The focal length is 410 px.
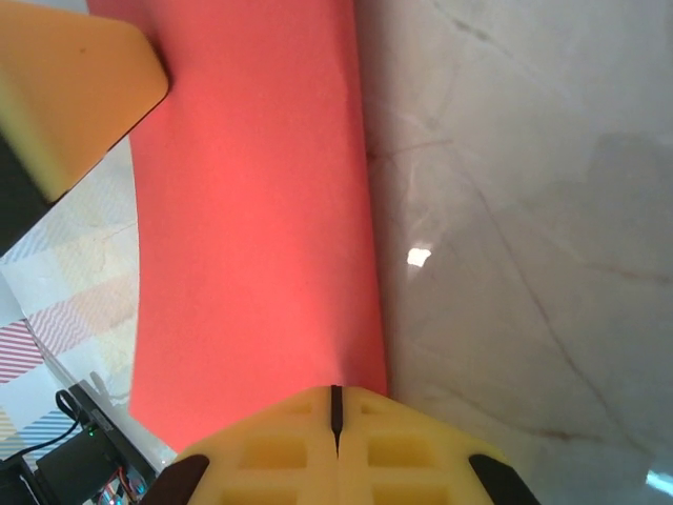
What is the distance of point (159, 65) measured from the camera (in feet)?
0.29

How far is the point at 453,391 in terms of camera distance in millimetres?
77

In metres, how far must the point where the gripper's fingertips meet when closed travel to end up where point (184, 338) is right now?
0.07

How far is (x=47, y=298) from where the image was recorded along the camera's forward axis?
0.37 m

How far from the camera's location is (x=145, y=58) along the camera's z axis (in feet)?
0.28

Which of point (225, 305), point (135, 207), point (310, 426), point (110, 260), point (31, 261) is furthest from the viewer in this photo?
point (31, 261)

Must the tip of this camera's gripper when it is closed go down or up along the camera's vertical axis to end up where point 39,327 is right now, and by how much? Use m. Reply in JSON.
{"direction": "down", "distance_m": 0.059}

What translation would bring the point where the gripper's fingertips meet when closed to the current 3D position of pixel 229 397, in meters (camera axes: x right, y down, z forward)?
(-0.033, 0.010, 0.037)

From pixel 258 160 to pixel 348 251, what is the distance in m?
0.03

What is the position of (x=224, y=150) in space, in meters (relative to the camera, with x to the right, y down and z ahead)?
(-0.022, -0.021, 0.086)

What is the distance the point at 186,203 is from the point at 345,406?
63mm

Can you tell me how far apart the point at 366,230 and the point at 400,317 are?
0.02 metres

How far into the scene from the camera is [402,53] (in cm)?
5.7

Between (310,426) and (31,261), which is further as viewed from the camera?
(31,261)

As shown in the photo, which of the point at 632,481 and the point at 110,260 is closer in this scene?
the point at 632,481

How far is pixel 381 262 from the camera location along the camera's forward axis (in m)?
0.08

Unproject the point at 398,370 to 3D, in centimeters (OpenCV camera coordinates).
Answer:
(1.4, 2.4, 8.5)

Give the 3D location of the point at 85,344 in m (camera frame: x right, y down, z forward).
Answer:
(-0.201, 0.074, 0.336)

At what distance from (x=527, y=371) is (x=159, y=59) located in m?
0.10

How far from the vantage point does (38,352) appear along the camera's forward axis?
64.2 centimetres

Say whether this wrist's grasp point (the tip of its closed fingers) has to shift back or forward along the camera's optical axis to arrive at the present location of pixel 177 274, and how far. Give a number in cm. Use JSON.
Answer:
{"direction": "forward", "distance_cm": 3.2}

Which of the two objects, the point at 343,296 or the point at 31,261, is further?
the point at 31,261

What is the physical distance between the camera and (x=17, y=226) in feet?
0.24

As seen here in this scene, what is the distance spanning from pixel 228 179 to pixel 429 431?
6.3cm

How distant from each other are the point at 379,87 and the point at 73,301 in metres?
0.30

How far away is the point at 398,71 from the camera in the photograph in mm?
58

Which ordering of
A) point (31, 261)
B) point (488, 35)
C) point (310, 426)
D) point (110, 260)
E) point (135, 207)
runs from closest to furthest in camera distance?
point (488, 35), point (310, 426), point (135, 207), point (110, 260), point (31, 261)
